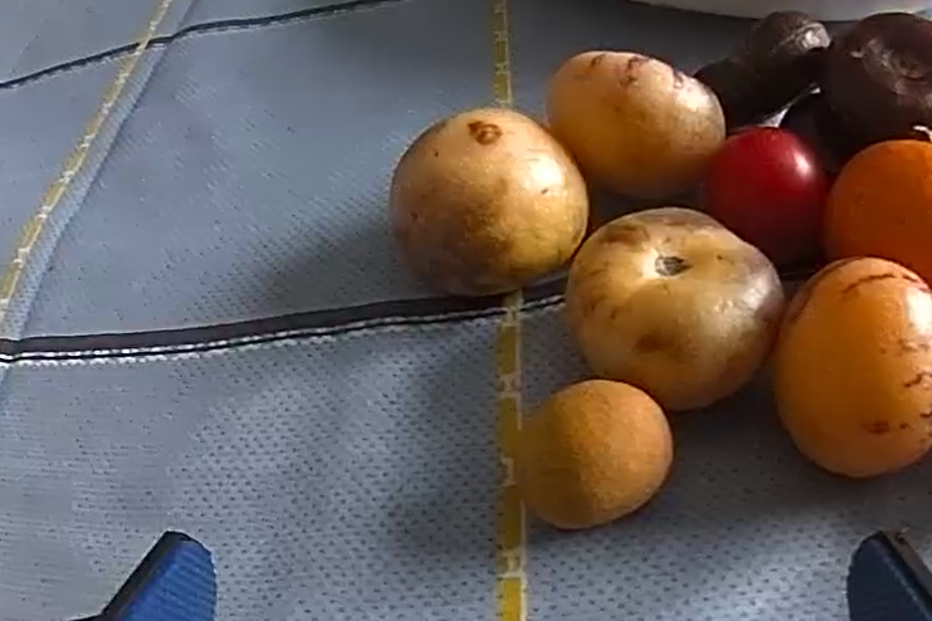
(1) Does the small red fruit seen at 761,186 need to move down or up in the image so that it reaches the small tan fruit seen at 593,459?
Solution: down
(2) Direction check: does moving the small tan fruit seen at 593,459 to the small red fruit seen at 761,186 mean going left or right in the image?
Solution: right
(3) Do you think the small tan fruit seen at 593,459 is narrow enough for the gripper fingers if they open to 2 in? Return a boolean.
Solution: true
